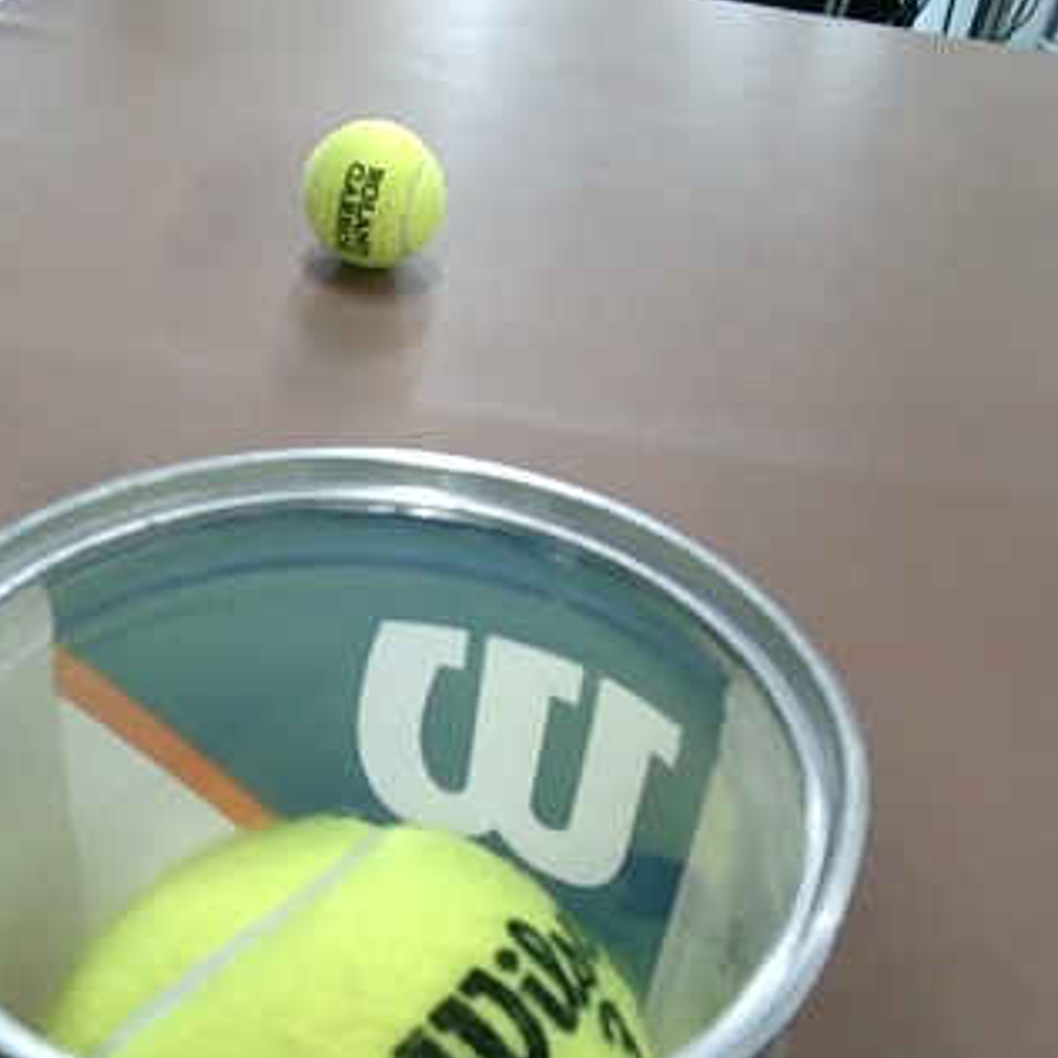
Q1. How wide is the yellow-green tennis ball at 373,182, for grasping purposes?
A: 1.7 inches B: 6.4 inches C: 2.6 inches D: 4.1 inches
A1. C

